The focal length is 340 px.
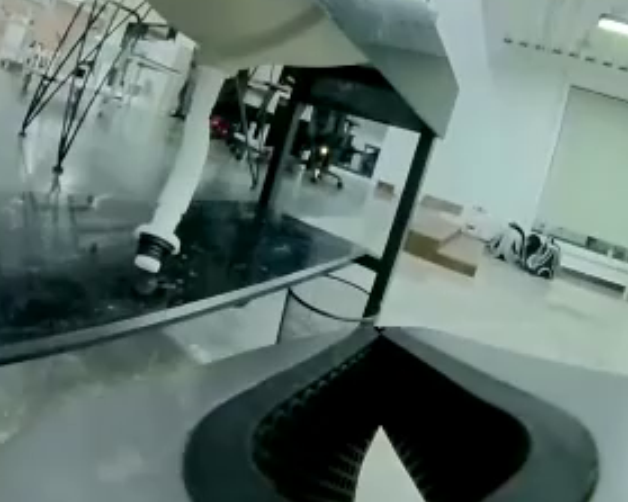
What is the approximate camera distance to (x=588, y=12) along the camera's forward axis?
224.8 cm

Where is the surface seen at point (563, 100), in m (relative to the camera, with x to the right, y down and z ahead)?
(3.381, -1.911, 3.489)

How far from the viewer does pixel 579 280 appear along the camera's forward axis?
3.553m

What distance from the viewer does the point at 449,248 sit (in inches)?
111.56

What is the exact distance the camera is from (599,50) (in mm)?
2839

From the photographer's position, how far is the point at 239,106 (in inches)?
102.03

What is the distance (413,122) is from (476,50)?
447.0 cm

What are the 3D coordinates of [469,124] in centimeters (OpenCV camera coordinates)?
(216.5, -170.9, 415.7)

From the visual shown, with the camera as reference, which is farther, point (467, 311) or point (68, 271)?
point (467, 311)

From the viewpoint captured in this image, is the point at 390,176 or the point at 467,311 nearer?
the point at 467,311

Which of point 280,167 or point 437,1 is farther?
point 437,1

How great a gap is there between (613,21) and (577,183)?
2343mm

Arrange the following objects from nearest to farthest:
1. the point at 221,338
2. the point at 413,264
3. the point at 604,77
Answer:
1. the point at 221,338
2. the point at 413,264
3. the point at 604,77

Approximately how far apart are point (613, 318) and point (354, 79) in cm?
297.7

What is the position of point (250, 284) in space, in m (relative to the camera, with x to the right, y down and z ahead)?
(-0.093, 0.051, 0.517)

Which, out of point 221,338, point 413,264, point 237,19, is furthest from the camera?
point 413,264

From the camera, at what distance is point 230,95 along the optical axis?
258.8 cm

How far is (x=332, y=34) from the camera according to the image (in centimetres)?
33.8

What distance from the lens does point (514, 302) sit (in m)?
2.139

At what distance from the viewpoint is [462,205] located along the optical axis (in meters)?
4.386

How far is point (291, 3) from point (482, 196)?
4.610 m

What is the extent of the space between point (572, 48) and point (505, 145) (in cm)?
166.7

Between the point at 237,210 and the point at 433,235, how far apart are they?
7.307ft
